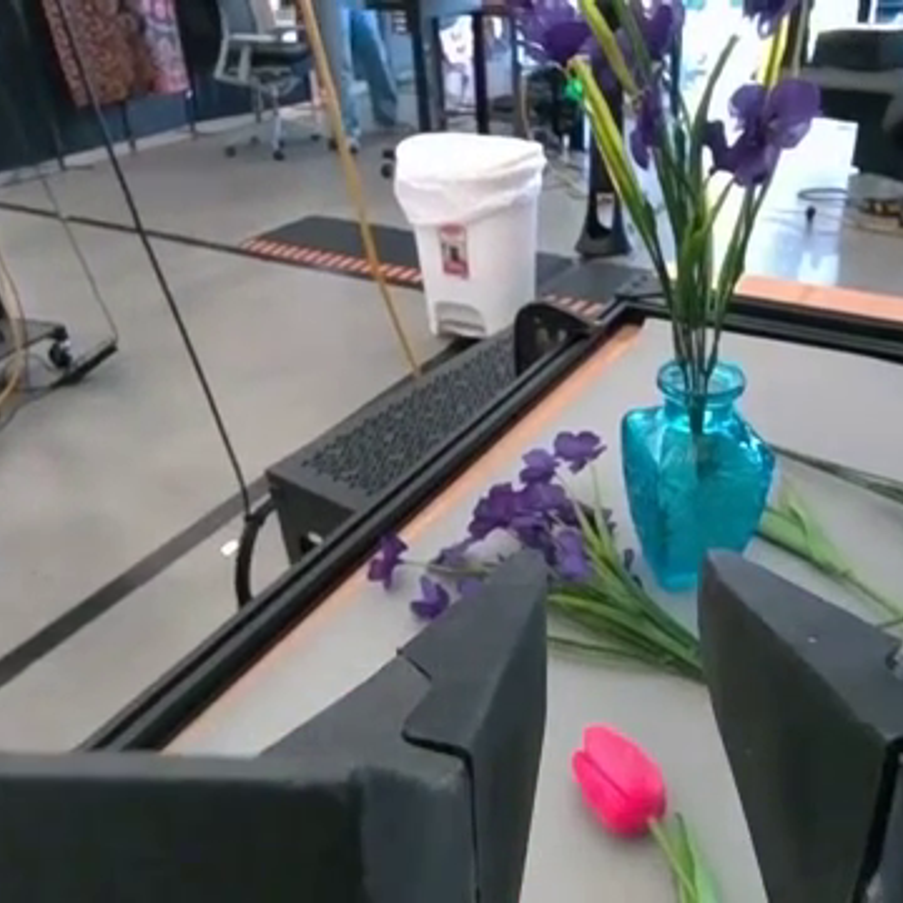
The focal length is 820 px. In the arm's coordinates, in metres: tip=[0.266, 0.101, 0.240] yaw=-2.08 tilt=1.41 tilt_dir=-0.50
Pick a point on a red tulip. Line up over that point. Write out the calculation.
Red tulip: pixel (618, 776)
Where the gripper would land: below the image
Offset right in the image ≈ 0.015 m
Offset up in the image ≈ 0.143 m
Image right, in the arm's axes = (cos(yaw), sin(yaw)) = (cos(-2.08), sin(-2.08)) = (-0.487, -0.873)
Image up, in the arm's axes = (-sin(yaw), cos(yaw)) = (0.873, -0.487)
Move = offset right * image right + offset up * image up = 0.015 * (-0.487, -0.873) + 0.143 * (0.873, -0.487) = (0.118, -0.083) m
New position = tip + move = (0.266, 0.101) + (0.118, -0.083) = (0.384, 0.018) m
Distance to move = sqrt(0.118^2 + (-0.083)^2) = 0.144 m
Already lined up (within 0.02 m)? 0.144 >= 0.02, so no
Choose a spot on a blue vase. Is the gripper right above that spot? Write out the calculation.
Blue vase: pixel (701, 472)
Where the gripper would land: below the image
Offset right in the image ≈ 0.064 m
Offset up in the image ≈ 0.279 m
Image right, in the arm's axes = (cos(yaw), sin(yaw)) = (cos(-2.08), sin(-2.08)) = (-0.487, -0.873)
Image up, in the arm's axes = (-sin(yaw), cos(yaw)) = (0.873, -0.487)
Move = offset right * image right + offset up * image up = 0.064 * (-0.487, -0.873) + 0.279 * (0.873, -0.487) = (0.212, -0.192) m
New position = tip + move = (0.266, 0.101) + (0.212, -0.192) = (0.478, -0.091) m
Distance to move = sqrt(0.212^2 + (-0.192)^2) = 0.286 m
Lined up (within 0.02 m)? 0.286 >= 0.02, so no
